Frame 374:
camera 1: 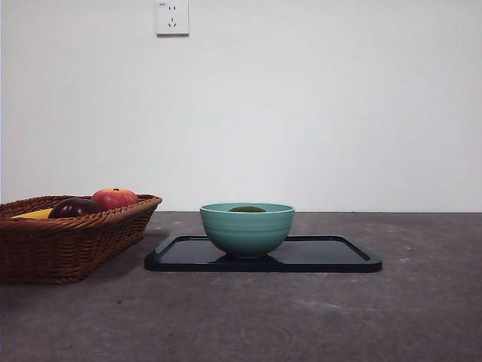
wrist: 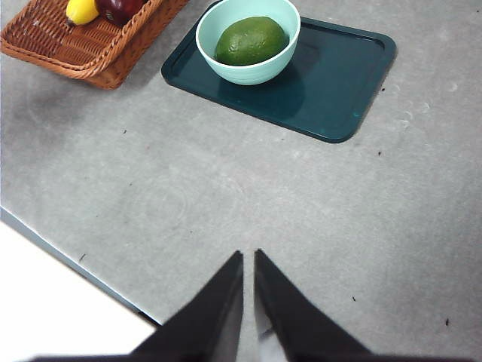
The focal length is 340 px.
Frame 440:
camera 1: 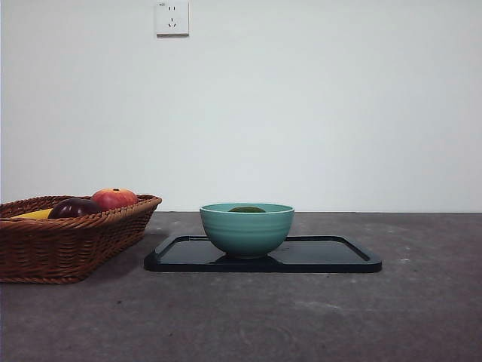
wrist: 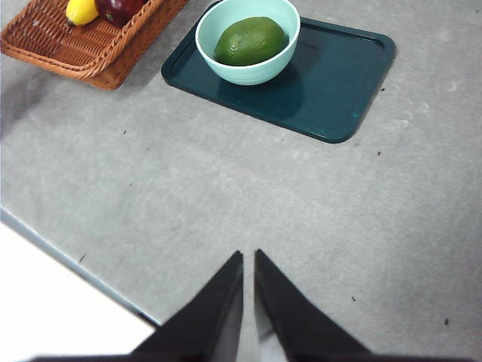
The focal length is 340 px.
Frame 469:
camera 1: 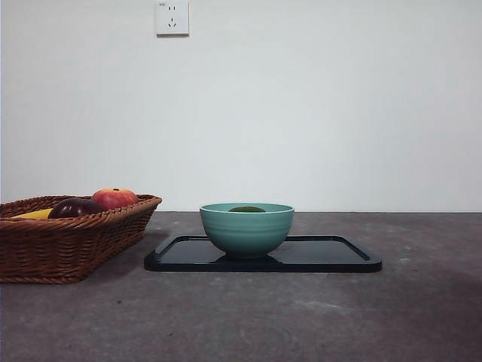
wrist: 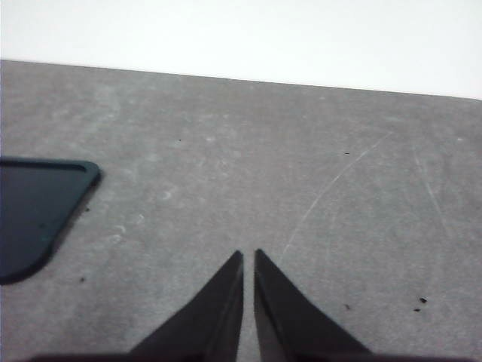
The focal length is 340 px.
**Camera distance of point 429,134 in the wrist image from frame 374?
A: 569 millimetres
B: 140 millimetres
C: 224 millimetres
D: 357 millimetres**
D

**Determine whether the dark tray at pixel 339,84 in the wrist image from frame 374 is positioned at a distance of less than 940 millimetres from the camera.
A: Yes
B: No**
A

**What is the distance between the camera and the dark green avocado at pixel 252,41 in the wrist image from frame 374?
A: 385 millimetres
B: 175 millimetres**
A

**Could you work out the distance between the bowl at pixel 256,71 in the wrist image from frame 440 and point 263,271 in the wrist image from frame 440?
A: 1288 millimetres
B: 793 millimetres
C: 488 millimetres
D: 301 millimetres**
D

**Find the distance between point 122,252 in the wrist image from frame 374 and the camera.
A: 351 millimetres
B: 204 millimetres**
A

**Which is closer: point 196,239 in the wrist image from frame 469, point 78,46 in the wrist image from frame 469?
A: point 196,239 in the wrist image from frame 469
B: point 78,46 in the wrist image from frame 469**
A

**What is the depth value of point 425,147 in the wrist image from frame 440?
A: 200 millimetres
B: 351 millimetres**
B

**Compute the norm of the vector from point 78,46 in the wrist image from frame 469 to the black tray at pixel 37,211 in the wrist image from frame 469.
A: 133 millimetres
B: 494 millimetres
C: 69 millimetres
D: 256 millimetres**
B

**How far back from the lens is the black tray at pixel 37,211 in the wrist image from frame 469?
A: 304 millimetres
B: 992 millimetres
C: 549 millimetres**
A

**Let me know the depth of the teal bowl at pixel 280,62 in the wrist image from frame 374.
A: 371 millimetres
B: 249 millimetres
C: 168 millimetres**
A

